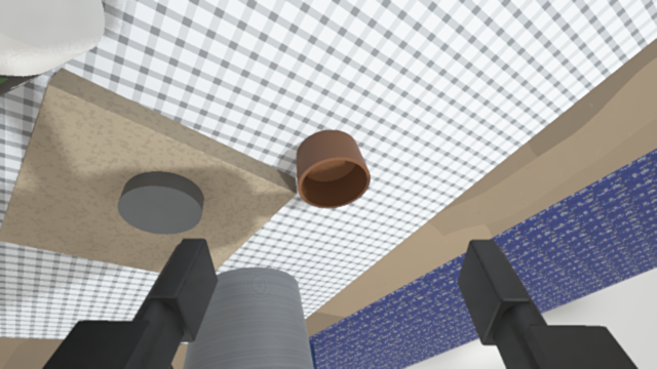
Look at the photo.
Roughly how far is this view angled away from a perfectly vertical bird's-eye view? 48°
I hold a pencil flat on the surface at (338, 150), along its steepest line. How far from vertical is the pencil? 3°
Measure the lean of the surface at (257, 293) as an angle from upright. 4°
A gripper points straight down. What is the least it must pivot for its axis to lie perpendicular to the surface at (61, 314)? 0°
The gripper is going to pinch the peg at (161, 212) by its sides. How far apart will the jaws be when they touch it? 0.040 m
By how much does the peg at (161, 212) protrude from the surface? 0.011 m
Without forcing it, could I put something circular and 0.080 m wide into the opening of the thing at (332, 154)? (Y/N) N
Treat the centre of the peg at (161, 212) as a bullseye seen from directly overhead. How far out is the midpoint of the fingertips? 0.087 m
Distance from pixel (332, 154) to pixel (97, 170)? 0.116 m
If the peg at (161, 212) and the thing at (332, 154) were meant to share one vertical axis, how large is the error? 0.093 m
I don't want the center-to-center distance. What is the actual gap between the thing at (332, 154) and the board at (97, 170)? 0.006 m
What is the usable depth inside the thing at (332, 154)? 0.020 m
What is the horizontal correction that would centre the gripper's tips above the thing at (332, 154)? 0.017 m
